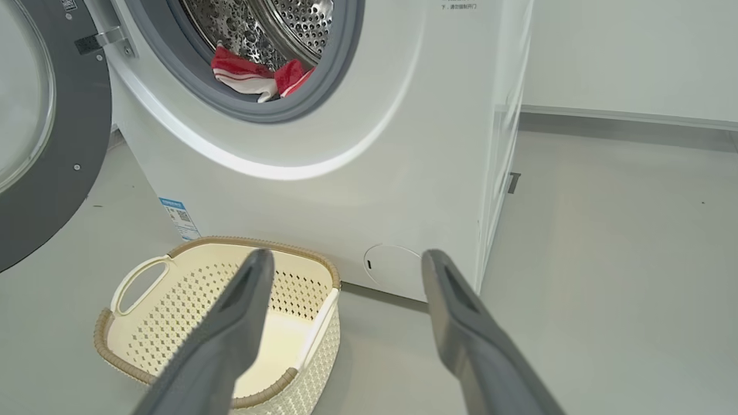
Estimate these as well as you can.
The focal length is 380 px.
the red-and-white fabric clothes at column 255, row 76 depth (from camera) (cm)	51.6
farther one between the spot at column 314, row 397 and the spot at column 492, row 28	spot at column 314, row 397
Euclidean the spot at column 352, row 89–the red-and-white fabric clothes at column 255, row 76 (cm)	19.0
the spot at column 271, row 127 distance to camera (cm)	47.4
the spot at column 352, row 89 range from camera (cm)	40.0
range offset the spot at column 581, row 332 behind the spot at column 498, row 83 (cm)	18.2
